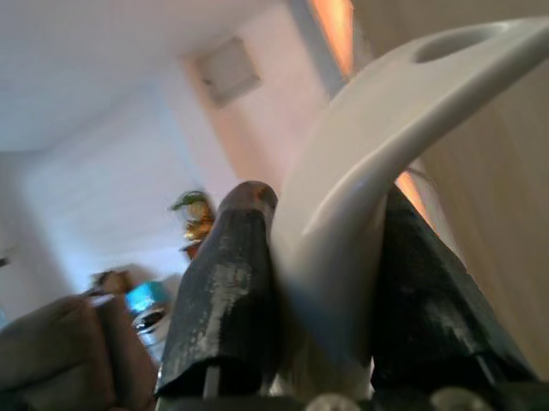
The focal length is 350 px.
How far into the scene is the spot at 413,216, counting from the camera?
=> 0.071 meters
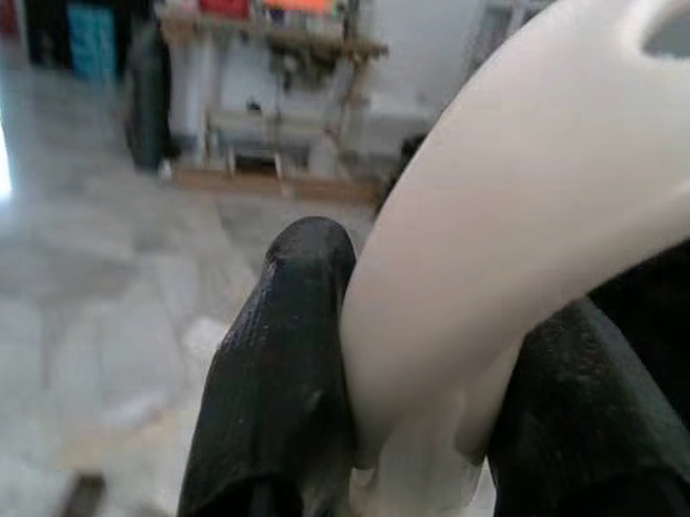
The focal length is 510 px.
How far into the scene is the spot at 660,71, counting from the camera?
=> 0.063 meters
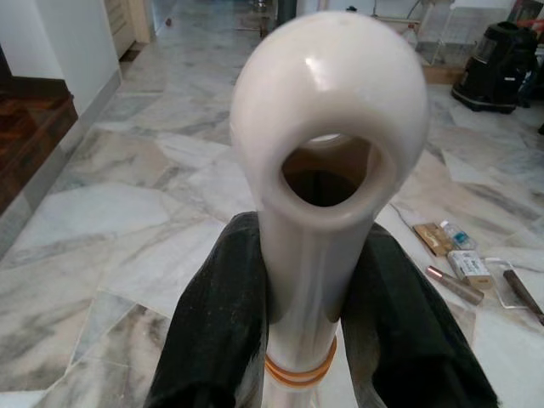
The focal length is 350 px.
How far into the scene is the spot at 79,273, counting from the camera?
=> 0.981 meters
